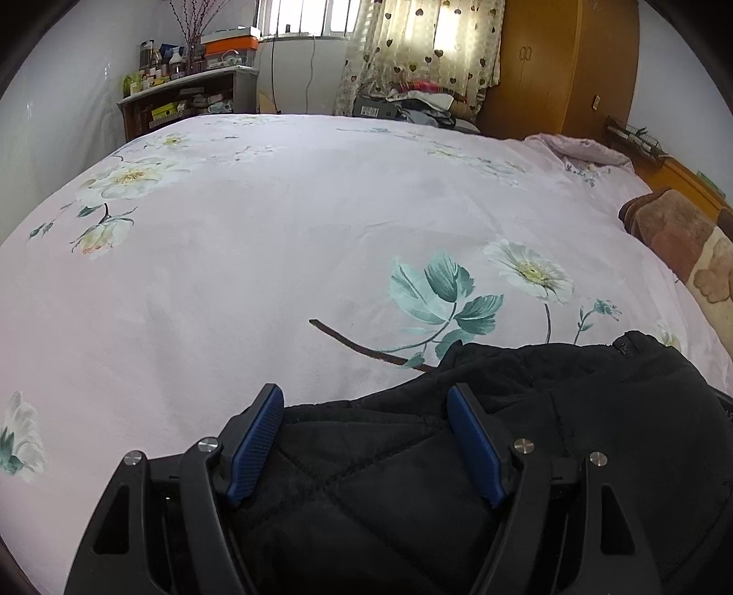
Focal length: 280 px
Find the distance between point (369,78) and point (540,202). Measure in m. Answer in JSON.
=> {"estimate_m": 1.403}
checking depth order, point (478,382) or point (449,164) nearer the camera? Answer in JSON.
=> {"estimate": "point (478,382)"}
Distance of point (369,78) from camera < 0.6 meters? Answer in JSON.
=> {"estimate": false}
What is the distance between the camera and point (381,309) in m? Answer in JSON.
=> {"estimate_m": 0.186}
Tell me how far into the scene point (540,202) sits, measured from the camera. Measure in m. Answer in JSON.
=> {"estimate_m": 0.398}
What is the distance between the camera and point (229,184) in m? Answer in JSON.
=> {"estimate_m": 0.270}
